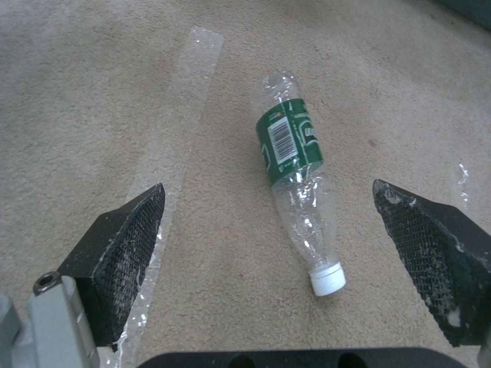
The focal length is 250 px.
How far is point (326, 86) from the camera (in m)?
0.386
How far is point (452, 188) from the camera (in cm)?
37.5
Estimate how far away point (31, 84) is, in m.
0.266
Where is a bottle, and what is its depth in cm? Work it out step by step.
Pixel: (304, 193)
Edge pixels: (272, 193), (326, 175)
Apparent span = √((326 - 272)² + (193 - 175)²) = 57 px
Actual span ≈ 5.5 cm
Depth = focal length × actual span / apparent span = 250 × 5.5 / 57 = 24.1 cm
